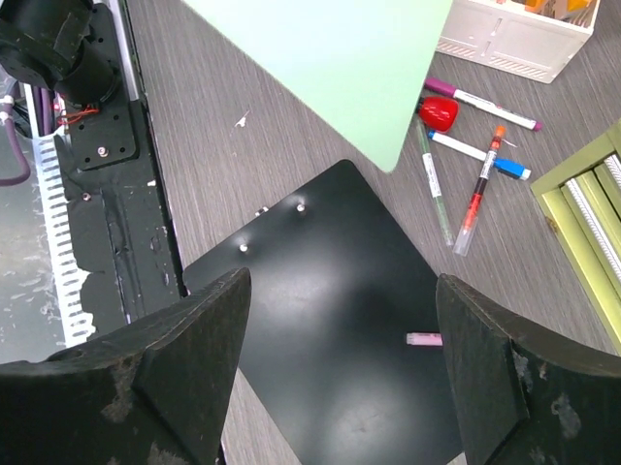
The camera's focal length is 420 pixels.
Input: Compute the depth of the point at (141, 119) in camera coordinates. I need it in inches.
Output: Approximately 19.4 inches.
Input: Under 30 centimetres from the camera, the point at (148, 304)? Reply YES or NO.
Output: NO
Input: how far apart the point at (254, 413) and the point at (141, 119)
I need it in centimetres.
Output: Roughly 34.5 centimetres.
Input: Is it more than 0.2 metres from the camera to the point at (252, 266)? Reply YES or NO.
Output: YES
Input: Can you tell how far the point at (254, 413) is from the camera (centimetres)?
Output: About 42.4 centimetres from the camera.
